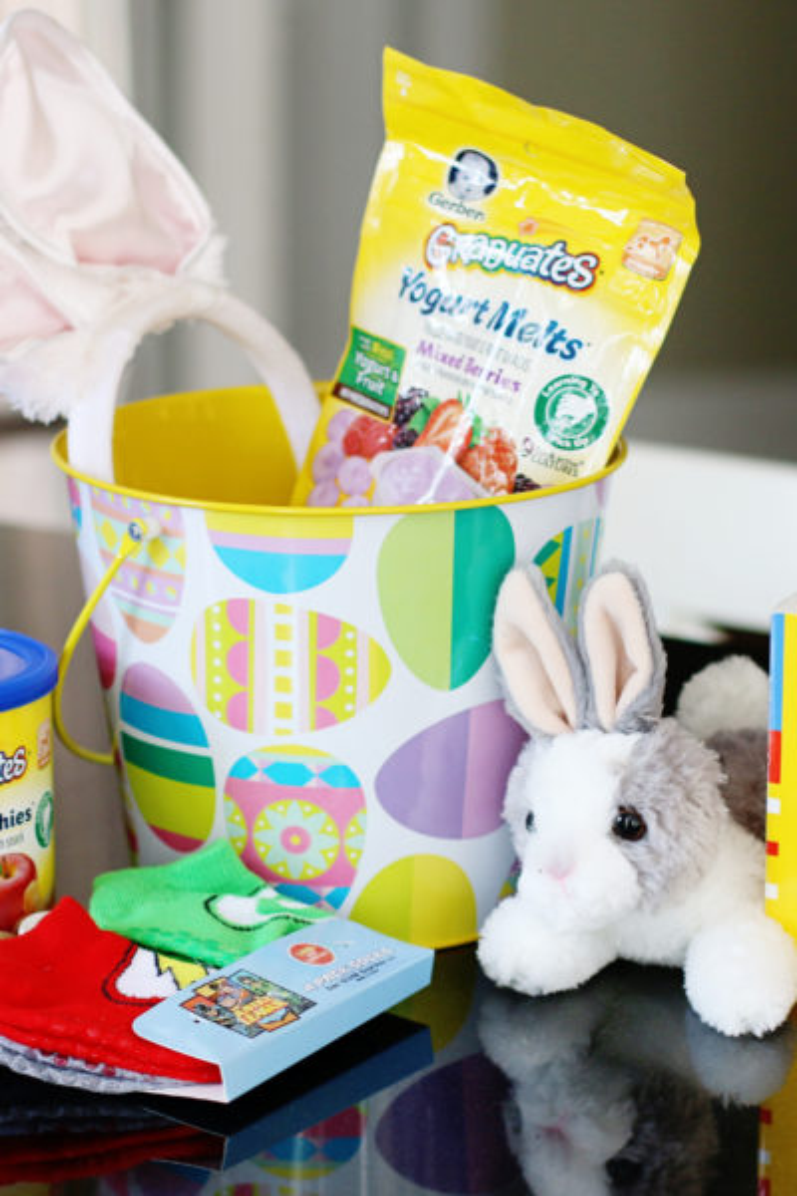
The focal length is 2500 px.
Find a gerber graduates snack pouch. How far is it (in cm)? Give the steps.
Position in the image: (495, 298)
Edges: (415, 501), (570, 118)
Size in pixels = sqrt((570 - 415)**2 + (501 - 118)**2) = 413 px
Actual size ~ 16.8 cm
Distance from the camera = focal length * actual size / size in pixels = 2500 * 16.8 / 413 = 101.7 cm
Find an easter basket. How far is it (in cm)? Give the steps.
Position in the image: (309, 662)
Edges: (118, 411), (497, 897)
Size in pixels = sqrt((497 - 118)**2 + (897 - 411)**2) = 616 px
Actual size ~ 23.7 cm
Distance from the camera = focal length * actual size / size in pixels = 2500 * 23.7 / 616 = 96.2 cm
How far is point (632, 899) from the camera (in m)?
0.920
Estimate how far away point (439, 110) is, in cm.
103.0
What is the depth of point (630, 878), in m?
0.918
